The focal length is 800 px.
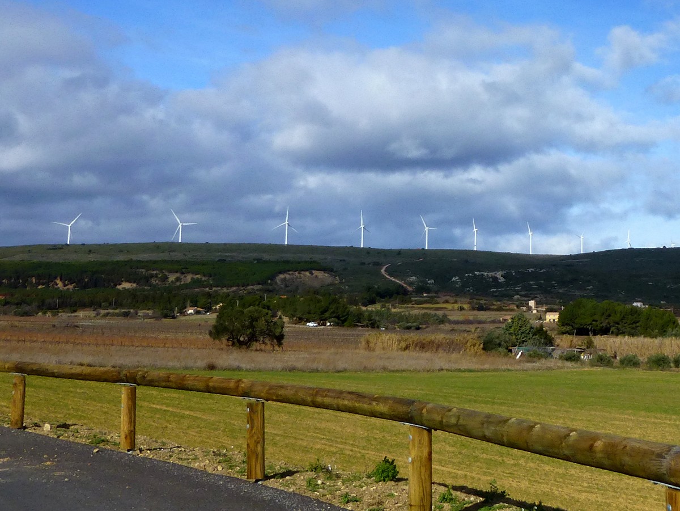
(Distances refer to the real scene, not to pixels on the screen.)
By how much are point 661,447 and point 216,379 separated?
4.92 meters

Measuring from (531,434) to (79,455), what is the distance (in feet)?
17.2

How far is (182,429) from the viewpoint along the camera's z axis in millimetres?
15664

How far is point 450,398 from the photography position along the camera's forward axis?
26.6 m

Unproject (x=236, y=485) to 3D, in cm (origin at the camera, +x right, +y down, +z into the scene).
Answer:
(-94, 209, 732)

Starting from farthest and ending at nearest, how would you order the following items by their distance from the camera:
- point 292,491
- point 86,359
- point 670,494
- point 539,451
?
point 86,359, point 292,491, point 539,451, point 670,494

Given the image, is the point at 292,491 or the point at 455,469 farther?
the point at 455,469

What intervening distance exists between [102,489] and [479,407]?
18.1 m

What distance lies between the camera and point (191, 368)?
36031 mm

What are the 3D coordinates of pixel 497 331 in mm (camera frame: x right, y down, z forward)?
(11757, 5657, 59938)

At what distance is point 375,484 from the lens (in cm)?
799

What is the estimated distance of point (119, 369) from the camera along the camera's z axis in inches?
393

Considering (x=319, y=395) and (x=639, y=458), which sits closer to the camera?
(x=639, y=458)

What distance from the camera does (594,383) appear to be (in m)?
38.0

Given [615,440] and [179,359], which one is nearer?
[615,440]

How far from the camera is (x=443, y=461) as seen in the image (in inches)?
553

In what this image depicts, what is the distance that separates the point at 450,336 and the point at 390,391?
32.1 meters

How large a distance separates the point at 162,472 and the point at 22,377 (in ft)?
13.9

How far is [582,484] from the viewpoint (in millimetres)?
12516

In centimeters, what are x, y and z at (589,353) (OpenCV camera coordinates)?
(1794, 702, 5797)

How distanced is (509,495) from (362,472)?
224 centimetres

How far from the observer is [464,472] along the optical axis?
504 inches

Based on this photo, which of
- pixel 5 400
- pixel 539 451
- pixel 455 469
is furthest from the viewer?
pixel 5 400
